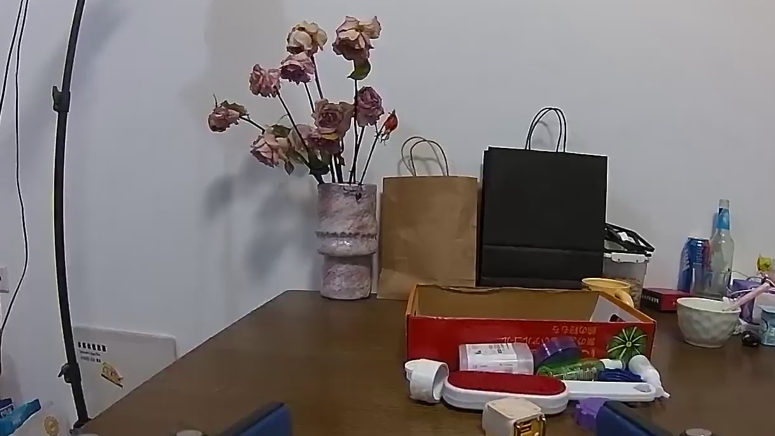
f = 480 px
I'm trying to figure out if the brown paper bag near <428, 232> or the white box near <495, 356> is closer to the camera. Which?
The white box
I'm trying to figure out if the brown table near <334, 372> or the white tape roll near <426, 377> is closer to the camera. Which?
The white tape roll
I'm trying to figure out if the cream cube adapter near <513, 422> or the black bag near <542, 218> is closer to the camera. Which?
The cream cube adapter
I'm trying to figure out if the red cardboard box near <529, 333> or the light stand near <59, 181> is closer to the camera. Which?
The red cardboard box
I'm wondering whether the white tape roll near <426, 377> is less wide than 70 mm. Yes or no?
Yes
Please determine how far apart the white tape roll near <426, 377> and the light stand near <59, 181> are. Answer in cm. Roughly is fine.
85 cm
